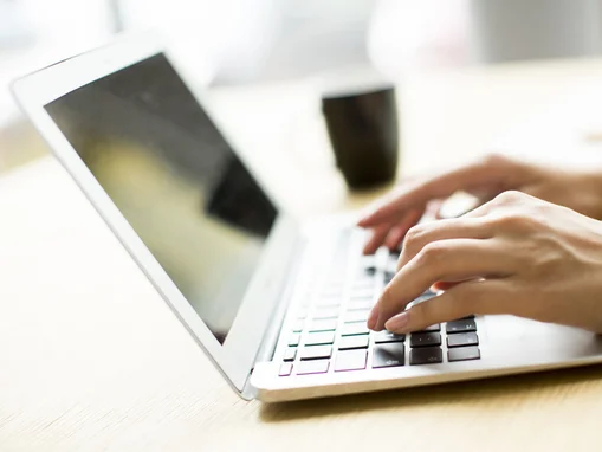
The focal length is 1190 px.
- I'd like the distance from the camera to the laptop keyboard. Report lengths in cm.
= 72.7
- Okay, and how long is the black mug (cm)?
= 8.2
